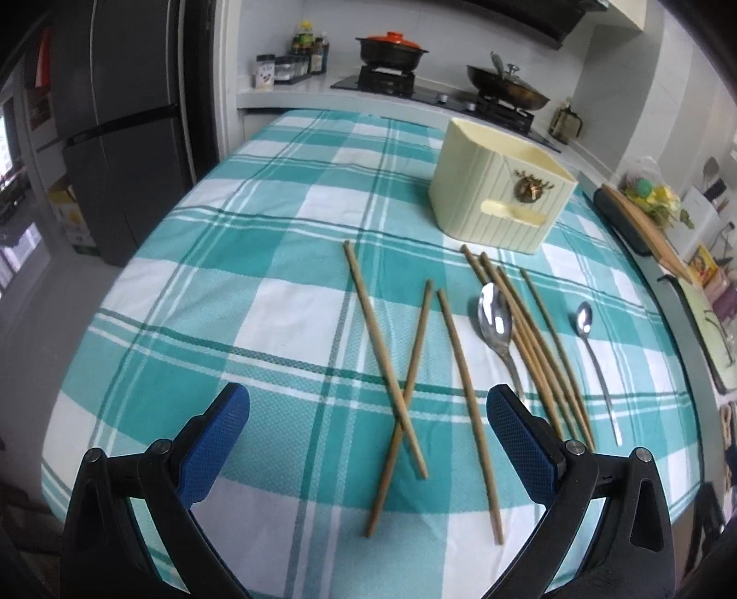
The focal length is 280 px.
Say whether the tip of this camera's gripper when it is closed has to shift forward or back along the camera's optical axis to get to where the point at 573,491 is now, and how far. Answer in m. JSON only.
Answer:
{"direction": "back", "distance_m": 0.085}

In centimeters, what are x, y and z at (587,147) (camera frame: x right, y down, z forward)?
(90.3, -64.5, 75.9)

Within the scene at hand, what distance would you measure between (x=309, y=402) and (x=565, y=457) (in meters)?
0.161

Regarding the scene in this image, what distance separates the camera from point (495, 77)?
59.2 centimetres

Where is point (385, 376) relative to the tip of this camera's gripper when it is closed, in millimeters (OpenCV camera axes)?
(15, 18, 76)

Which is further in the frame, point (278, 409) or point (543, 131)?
point (543, 131)

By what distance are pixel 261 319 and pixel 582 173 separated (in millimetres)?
905

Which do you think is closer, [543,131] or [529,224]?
[529,224]

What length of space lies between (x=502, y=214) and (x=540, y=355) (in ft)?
0.540

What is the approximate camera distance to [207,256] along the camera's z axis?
0.254 m

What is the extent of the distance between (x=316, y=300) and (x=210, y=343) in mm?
97

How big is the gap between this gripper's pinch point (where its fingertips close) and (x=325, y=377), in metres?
0.077

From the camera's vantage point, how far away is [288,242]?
28.0 centimetres

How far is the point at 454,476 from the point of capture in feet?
0.536

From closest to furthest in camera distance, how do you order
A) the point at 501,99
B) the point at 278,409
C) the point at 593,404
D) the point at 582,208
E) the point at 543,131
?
1. the point at 278,409
2. the point at 593,404
3. the point at 582,208
4. the point at 501,99
5. the point at 543,131

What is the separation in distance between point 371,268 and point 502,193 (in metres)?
0.170

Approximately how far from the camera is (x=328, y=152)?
1.434 ft

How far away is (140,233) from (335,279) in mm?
1133

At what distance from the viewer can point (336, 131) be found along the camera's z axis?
0.514 m

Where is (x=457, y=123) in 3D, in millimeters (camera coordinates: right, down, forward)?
(119, -238, 304)

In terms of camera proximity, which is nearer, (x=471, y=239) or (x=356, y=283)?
(x=356, y=283)

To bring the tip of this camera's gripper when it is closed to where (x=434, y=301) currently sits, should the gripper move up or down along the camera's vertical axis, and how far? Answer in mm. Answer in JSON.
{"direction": "up", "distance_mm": 39}

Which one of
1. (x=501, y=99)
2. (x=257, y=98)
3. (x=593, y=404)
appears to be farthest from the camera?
(x=501, y=99)

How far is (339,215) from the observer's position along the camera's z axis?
32.0 centimetres

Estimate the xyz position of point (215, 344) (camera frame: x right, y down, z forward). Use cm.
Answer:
(-11.8, 3.1, 20.0)

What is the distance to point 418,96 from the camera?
0.673 m

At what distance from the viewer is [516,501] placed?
15.1 cm
